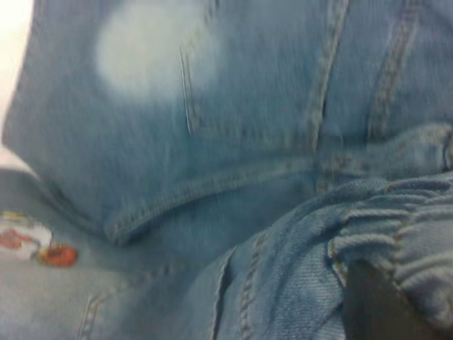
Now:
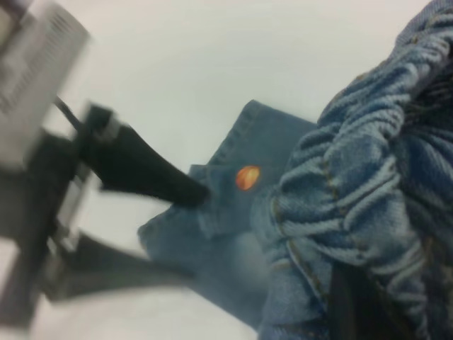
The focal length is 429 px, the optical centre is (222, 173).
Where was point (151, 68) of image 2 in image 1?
[12, 28]
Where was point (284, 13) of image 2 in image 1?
out of view
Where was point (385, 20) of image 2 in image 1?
out of view
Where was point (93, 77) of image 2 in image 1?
out of view
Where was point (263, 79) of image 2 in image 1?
out of view
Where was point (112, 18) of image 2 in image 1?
out of view
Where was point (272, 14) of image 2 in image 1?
out of view
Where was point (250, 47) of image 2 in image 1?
out of view
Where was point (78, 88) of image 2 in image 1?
out of view
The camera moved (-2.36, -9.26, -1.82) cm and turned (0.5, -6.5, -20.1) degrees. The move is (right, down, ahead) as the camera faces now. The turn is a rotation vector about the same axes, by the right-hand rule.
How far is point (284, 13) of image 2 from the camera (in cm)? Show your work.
In image 1: out of view, so can't triangulate
Estimated depth ≈ 43.7 cm
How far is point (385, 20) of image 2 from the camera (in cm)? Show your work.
In image 1: out of view, so can't triangulate
Estimated depth ≈ 36.8 cm
